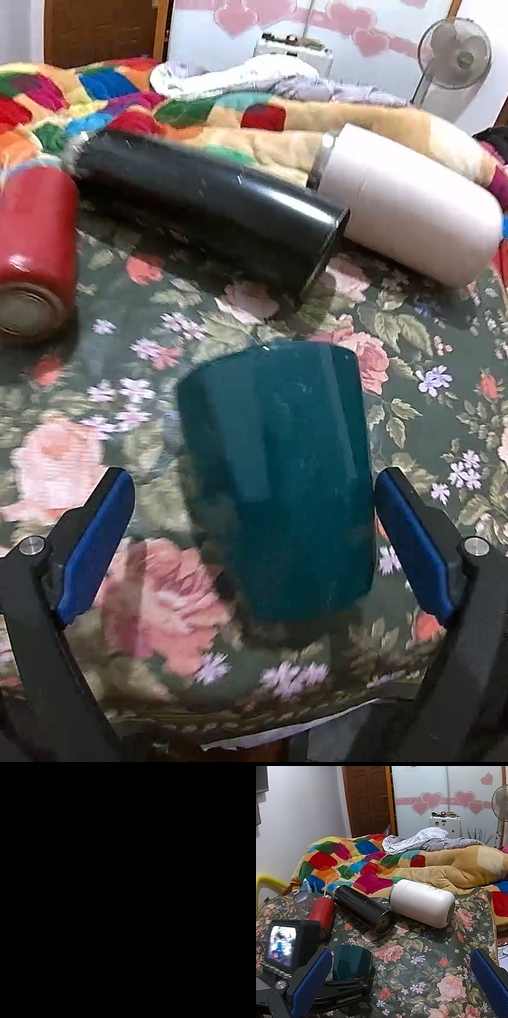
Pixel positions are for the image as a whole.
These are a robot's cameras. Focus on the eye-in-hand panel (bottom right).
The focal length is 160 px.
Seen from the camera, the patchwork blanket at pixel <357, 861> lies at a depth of 101 cm.
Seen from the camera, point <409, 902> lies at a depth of 34 cm.
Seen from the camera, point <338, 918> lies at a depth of 43 cm.
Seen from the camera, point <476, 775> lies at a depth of 142 cm.
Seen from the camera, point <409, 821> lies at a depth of 203 cm.
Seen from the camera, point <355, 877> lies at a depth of 87 cm.
